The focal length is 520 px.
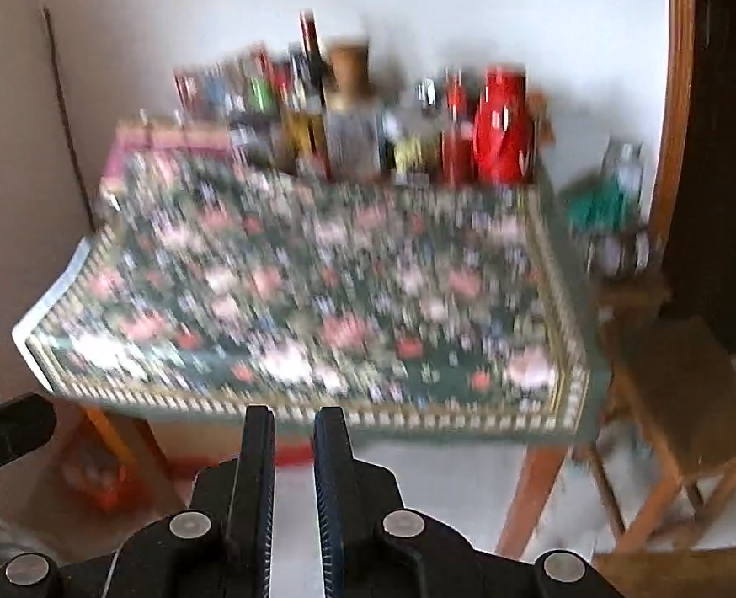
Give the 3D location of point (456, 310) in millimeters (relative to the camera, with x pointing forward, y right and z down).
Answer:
(596, 102, 13)

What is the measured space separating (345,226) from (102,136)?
882 mm

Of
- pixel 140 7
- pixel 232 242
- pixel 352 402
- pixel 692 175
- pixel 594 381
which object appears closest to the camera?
pixel 594 381

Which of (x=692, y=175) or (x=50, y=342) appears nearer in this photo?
(x=50, y=342)

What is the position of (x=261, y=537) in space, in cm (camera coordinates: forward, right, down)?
(7.8, -1.6, 3.9)

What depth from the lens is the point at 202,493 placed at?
89 mm

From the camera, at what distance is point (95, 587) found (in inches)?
2.43

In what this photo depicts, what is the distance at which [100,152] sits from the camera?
49.25 inches

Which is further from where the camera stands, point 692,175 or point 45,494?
point 692,175

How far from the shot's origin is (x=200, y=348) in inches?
22.77

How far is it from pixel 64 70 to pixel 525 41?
3.800 ft

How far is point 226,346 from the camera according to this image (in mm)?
578

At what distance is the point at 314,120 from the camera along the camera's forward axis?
3.007ft

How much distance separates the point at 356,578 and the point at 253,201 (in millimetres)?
835

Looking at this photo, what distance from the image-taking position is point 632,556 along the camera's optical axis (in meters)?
0.587

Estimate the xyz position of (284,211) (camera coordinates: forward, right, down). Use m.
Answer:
(0.827, -0.135, -0.142)

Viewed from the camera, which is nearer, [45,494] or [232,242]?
[232,242]

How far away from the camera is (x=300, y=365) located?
0.548 meters

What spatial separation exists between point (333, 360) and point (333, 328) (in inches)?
2.09

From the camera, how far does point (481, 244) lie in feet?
2.304

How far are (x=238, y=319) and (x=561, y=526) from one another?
920 millimetres

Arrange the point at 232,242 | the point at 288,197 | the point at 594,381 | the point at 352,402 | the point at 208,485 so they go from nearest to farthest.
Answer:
1. the point at 208,485
2. the point at 594,381
3. the point at 352,402
4. the point at 232,242
5. the point at 288,197

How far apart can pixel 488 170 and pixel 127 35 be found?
0.921 meters
